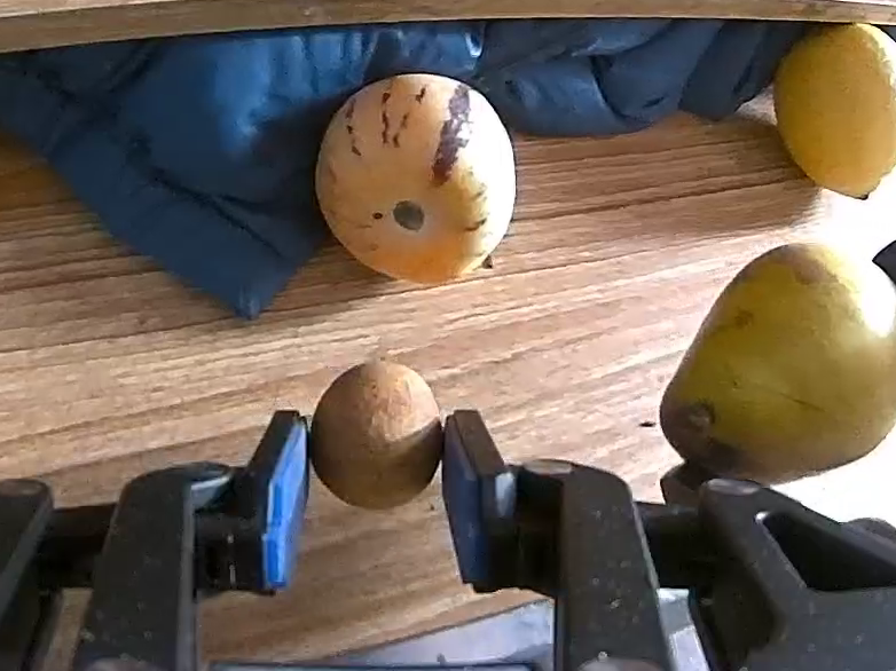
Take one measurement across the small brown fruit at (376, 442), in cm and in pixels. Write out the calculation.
Real span ≈ 2.7 cm
Endpoints: (376, 360), (376, 510)
Apparent span = 510 - 360 = 150 px
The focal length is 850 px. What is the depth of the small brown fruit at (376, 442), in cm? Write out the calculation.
Distance = focal length × real span / apparent span = 850 × 2.7 / 150 = 15.3 cm
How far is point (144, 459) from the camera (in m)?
0.187
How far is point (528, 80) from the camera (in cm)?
24.8
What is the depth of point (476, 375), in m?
0.220
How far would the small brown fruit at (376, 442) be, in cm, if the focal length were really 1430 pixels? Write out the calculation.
Distance = focal length × real span / apparent span = 1430 × 2.7 / 150 = 25.7 cm
